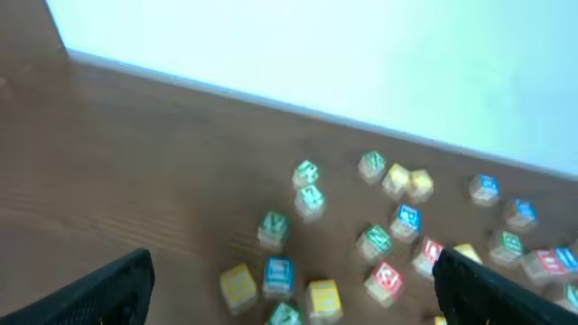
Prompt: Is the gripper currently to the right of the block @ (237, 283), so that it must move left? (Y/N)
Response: Y

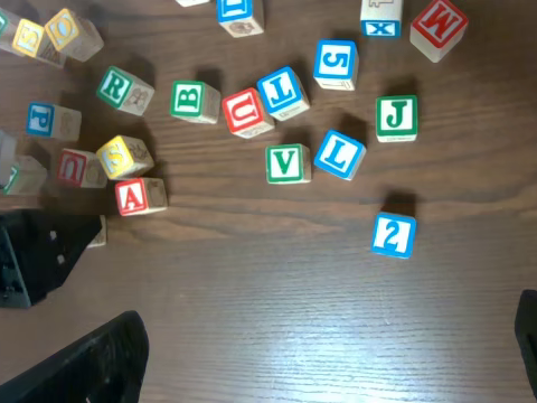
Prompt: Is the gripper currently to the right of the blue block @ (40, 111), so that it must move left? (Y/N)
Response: Y

